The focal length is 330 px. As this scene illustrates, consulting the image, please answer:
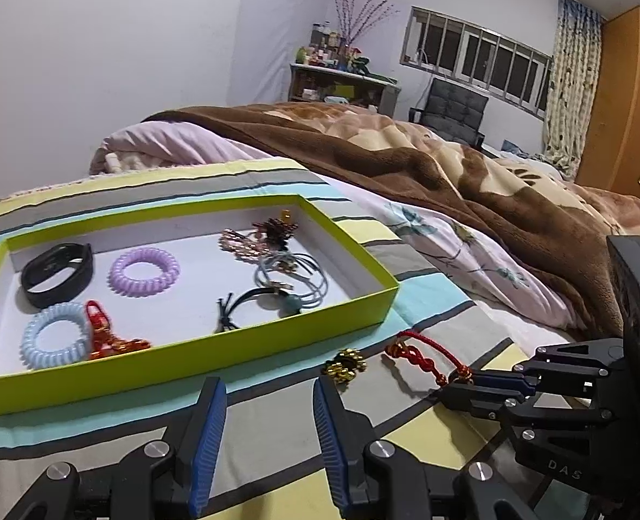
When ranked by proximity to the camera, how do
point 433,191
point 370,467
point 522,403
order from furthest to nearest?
1. point 433,191
2. point 522,403
3. point 370,467

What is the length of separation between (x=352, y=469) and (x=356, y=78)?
2.532m

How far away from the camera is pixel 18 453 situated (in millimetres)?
92

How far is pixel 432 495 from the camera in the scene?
0.201ft

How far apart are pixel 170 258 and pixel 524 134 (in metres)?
2.662

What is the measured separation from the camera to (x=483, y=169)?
0.772m

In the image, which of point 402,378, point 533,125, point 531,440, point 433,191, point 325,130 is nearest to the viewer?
point 531,440

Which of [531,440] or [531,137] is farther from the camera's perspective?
[531,137]

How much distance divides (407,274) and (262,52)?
6.847 feet

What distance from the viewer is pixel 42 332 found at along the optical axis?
0.155m

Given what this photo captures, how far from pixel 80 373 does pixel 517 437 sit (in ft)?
0.720

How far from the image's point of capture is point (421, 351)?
0.746 ft

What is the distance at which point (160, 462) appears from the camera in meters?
0.061

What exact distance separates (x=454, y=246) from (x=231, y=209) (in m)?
0.373

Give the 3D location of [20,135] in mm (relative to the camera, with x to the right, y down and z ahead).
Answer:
(-1021, -495, 764)

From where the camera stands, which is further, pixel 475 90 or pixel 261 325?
pixel 475 90

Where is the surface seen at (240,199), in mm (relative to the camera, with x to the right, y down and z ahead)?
(-72, -56, 295)

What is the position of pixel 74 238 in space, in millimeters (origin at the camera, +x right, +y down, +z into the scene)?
(-197, -24, 218)

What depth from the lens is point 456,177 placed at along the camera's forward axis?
76.9 centimetres

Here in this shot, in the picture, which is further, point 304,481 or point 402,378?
point 402,378

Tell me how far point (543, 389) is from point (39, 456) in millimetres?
295

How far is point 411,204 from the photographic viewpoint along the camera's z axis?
604mm

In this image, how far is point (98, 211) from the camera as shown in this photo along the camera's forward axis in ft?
0.960
